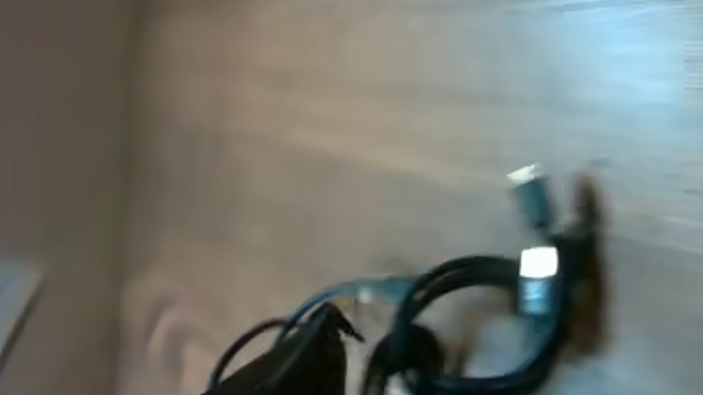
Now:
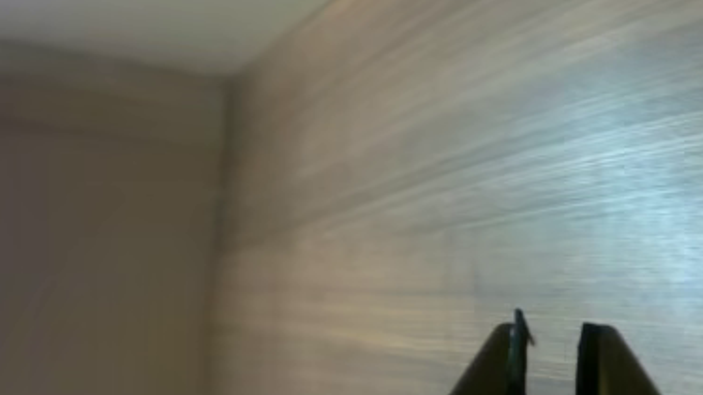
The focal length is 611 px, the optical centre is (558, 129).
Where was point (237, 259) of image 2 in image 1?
[169, 26]
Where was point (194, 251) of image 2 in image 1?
[110, 10]
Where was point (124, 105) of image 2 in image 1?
out of view
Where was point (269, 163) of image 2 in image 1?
out of view
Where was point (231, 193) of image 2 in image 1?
out of view
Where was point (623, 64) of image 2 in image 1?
out of view
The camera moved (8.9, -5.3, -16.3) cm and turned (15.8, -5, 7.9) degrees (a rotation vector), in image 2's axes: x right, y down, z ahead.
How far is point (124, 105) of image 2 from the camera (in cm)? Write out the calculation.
Match in image 1: out of view, so can't triangulate
Estimated depth ≈ 87.1 cm
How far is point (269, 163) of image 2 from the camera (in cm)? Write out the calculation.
Match in image 1: out of view, so can't triangulate
Estimated depth ≈ 79.5 cm
